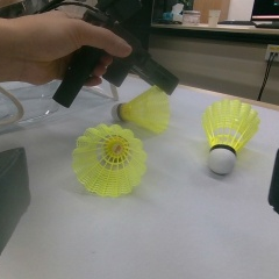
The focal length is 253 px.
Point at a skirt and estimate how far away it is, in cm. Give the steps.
Pixel: (144, 108)
Endpoints: (130, 101), (170, 115)
Span in the image = √((170 - 130)² + (115 - 101)²) = 42 px
Physical span ≈ 6.0 cm
Depth = focal length × physical span / span in the image = 253 × 6.0 / 42 = 36.1 cm
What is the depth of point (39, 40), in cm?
23.5
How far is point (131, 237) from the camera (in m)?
0.185
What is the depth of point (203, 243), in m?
0.180
